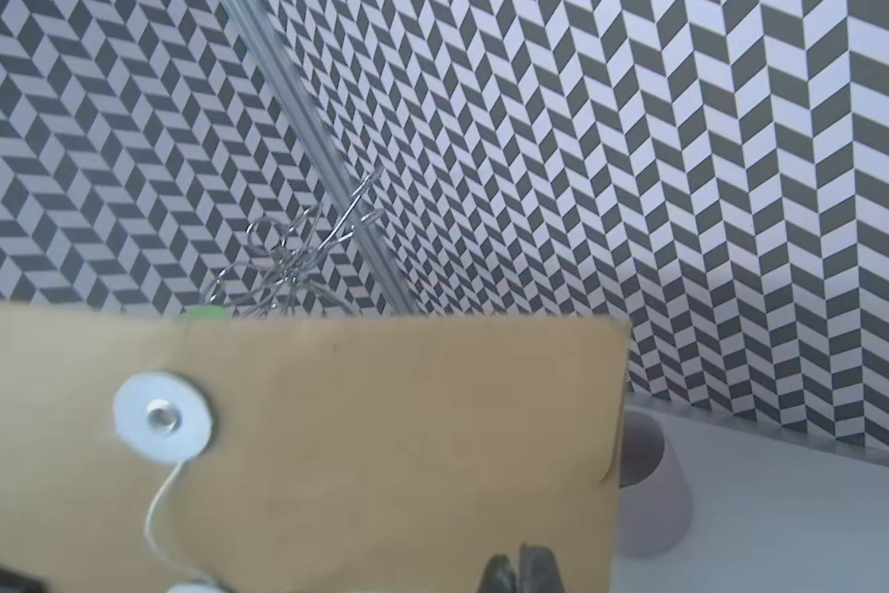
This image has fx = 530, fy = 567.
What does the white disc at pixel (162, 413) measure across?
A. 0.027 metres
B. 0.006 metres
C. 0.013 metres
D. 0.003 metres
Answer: A.
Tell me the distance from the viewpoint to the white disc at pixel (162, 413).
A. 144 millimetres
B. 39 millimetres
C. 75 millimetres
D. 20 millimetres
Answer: A.
